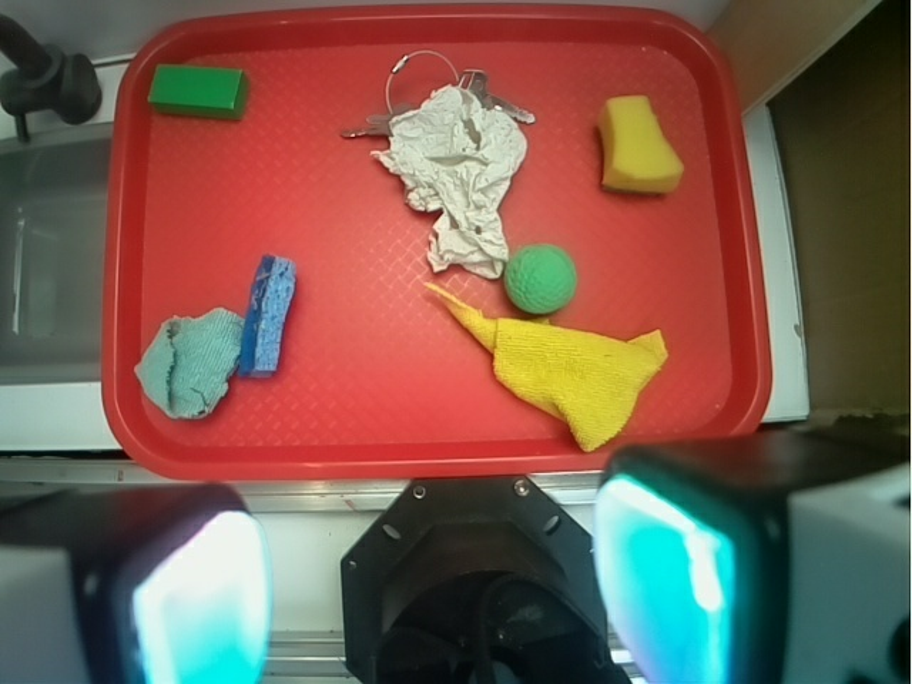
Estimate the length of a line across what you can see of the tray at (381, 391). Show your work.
Actual size ≈ 39.4 cm
Edge pixels: (108, 249), (756, 233)
Size in the image = √((756 − 108)² + (249 − 233)²) = 648 px
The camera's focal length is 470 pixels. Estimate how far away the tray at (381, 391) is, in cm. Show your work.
Distance = focal length × actual size ÷ size in the image = 470 × 39.4 ÷ 648 = 28.6 cm
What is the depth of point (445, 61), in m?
0.296
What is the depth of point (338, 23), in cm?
28.2
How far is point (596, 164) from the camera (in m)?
0.295
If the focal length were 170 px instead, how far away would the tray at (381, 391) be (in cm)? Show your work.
Distance = focal length × actual size ÷ size in the image = 170 × 39.4 ÷ 648 = 10.3 cm
